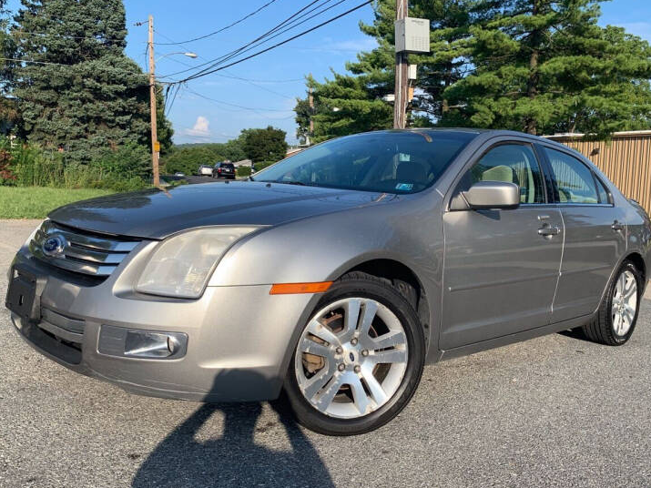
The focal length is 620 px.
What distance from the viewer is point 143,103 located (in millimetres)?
40943

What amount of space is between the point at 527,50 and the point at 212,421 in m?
21.5

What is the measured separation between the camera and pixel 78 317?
2701 millimetres

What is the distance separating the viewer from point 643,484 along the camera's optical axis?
2619mm

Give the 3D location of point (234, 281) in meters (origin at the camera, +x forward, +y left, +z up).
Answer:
(2.62, 0.39, -0.16)

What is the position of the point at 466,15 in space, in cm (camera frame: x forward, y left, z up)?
(2914, -670, 1083)

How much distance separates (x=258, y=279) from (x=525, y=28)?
21.0 m

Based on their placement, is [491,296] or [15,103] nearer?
[491,296]

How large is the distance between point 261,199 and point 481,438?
161 cm

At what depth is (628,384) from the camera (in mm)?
3907

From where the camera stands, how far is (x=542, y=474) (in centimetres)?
267

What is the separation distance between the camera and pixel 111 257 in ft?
9.07

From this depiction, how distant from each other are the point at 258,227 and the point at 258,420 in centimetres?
101

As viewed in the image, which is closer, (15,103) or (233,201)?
(233,201)

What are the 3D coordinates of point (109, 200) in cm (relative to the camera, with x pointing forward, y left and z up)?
(345, 121, 24)

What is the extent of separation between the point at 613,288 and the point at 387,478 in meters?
2.87

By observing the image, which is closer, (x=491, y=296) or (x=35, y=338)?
(x=35, y=338)

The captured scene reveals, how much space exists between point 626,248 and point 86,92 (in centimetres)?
3969

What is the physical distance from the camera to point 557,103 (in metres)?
20.0

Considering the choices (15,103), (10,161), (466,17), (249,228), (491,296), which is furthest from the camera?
(15,103)

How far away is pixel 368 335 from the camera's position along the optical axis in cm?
302

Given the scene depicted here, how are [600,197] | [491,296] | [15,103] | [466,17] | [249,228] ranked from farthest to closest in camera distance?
1. [15,103]
2. [466,17]
3. [600,197]
4. [491,296]
5. [249,228]

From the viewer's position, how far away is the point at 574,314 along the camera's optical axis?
170 inches
